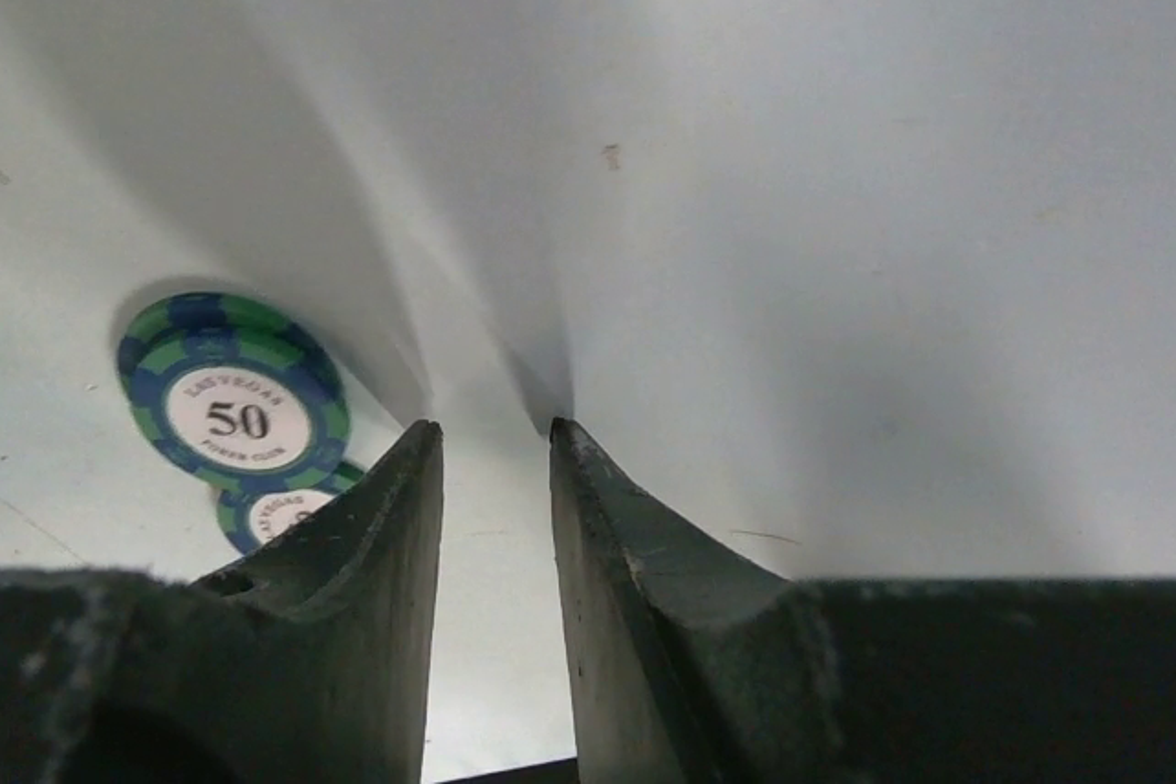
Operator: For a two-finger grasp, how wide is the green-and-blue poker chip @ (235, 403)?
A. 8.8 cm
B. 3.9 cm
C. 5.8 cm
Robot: B
